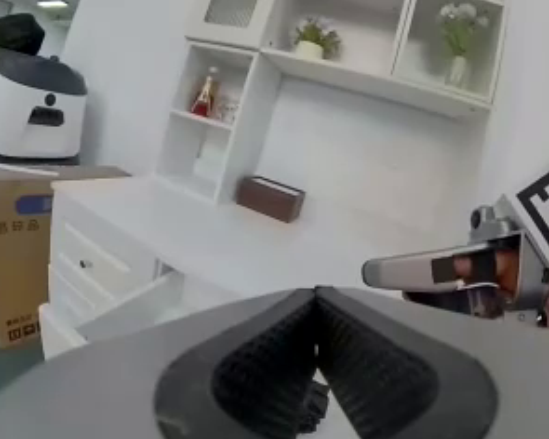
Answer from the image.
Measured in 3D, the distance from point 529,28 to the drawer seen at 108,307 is 57 inches.
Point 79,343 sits 13 inches from the camera.
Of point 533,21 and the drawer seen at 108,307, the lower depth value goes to the drawer seen at 108,307.
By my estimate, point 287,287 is 22 inches from the camera.
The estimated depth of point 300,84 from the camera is 38 inches.
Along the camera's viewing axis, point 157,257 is 22 inches out.
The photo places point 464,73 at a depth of 25 inches.
